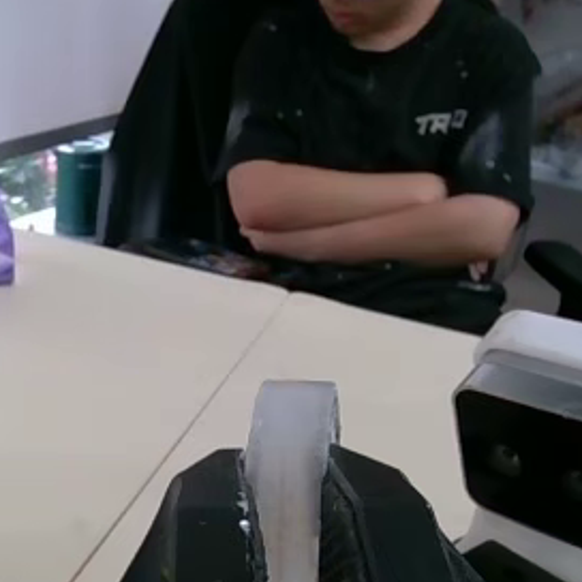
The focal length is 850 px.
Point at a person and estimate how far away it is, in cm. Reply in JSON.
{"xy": [379, 97], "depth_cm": 105.7}
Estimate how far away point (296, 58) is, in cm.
108.0
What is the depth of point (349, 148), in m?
1.08
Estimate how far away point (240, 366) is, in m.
0.60
